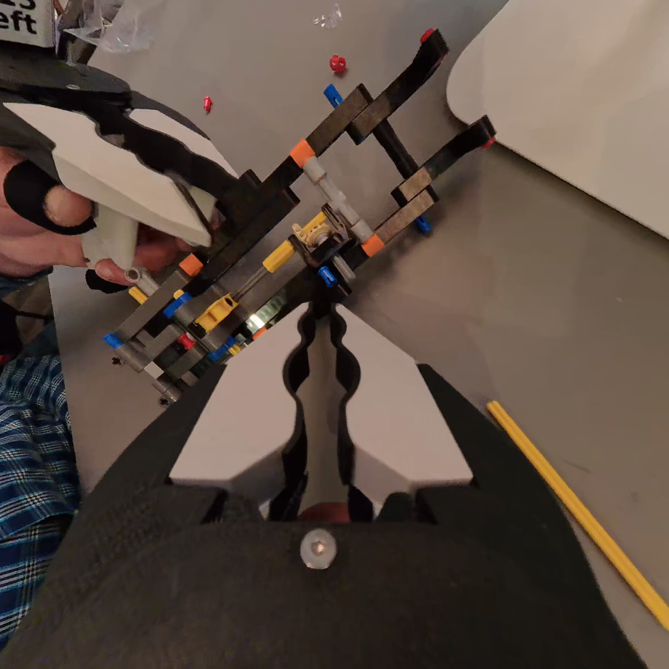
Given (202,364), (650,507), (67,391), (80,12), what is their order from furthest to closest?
(80,12), (67,391), (202,364), (650,507)

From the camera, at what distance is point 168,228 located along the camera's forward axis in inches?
4.80

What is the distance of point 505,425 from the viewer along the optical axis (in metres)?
0.115

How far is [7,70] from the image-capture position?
0.437 feet

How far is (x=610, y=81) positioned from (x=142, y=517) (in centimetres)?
20.4

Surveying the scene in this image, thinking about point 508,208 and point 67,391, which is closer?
point 508,208

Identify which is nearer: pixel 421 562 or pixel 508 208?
pixel 421 562

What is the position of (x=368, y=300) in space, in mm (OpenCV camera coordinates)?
(16, -17, 155)

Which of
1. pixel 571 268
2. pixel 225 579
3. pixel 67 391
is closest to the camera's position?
pixel 225 579

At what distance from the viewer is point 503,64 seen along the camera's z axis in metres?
0.144

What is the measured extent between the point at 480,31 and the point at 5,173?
241mm

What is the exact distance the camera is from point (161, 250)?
7.52 inches

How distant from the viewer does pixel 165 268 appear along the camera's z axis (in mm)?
221

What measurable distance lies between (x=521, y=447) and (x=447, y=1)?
0.227 m

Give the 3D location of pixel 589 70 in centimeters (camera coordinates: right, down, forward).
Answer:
(10.1, -10.6, 12.8)

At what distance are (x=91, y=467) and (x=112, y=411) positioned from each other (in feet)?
0.151

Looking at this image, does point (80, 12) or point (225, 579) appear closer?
point (225, 579)

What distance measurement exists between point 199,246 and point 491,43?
0.548ft

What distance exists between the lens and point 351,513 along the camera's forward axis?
0.137 meters

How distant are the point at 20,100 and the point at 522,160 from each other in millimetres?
220

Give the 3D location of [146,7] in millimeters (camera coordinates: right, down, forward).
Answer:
(-231, -399, 366)

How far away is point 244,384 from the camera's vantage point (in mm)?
86

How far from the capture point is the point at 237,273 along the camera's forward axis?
185 millimetres
